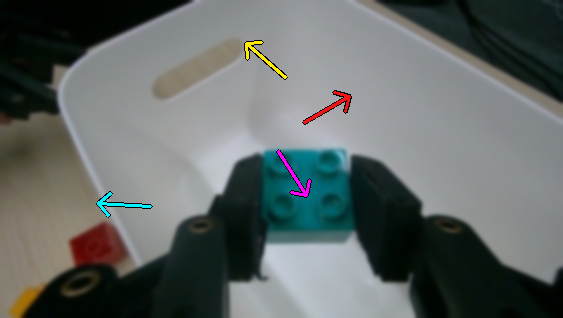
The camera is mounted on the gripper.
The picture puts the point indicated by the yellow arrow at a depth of 241 millimetres.
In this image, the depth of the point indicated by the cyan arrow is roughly 284 millimetres.
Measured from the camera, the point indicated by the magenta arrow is 98 millimetres away.
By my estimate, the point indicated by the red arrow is 243 millimetres from the camera.
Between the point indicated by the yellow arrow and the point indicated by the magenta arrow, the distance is 184 millimetres.
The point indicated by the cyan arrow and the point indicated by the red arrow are 260 millimetres apart.
